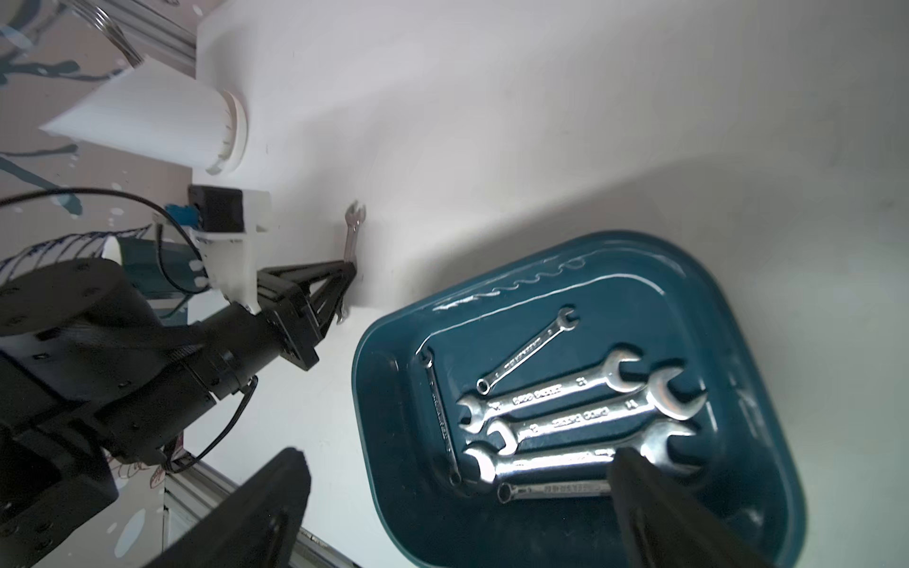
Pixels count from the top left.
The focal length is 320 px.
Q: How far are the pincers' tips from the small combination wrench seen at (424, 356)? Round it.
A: roughly 20 centimeters
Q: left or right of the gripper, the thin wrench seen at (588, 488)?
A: right
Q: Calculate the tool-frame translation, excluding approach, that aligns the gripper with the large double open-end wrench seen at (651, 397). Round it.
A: right 13 centimeters / down 7 centimeters
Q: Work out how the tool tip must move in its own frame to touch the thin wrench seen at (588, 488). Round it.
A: right 9 centimeters / down 13 centimeters / forward 8 centimeters
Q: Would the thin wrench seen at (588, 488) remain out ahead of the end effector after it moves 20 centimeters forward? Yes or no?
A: no
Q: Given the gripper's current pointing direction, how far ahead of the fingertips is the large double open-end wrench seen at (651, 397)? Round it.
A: roughly 9 centimeters
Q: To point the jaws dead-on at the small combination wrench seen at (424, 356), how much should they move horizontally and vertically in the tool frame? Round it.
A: left 3 centimeters / down 10 centimeters
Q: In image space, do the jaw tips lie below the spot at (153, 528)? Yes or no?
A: no
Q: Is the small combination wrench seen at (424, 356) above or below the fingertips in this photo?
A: above
